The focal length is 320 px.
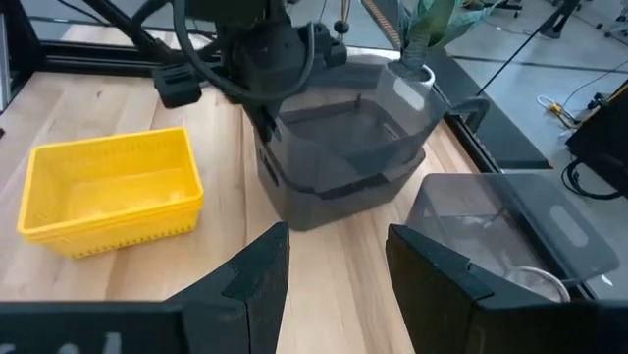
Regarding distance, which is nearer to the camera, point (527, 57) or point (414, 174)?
point (414, 174)

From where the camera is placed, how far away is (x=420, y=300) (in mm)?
81

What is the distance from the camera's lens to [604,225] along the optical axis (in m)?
1.643

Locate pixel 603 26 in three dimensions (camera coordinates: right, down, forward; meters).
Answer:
(3.621, -1.891, 3.923)

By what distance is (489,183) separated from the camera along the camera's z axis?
41.7 cm

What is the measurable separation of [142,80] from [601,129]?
92.23 inches

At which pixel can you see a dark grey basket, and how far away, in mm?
(349, 124), 467 mm

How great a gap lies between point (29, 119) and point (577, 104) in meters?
3.243

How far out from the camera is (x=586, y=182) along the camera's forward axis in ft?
6.006

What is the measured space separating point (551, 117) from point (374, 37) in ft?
5.029

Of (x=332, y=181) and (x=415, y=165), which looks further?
(x=415, y=165)

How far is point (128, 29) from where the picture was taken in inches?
19.38

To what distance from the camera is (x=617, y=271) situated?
145.0 cm

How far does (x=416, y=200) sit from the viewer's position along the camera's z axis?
38.9 cm

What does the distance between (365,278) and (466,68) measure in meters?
2.815

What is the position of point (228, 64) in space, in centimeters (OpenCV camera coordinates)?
(-7.4, -10.1, 28.0)

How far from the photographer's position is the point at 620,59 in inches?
132.77

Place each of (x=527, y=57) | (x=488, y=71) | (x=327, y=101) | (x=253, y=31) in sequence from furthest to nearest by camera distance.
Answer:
1. (x=527, y=57)
2. (x=488, y=71)
3. (x=327, y=101)
4. (x=253, y=31)
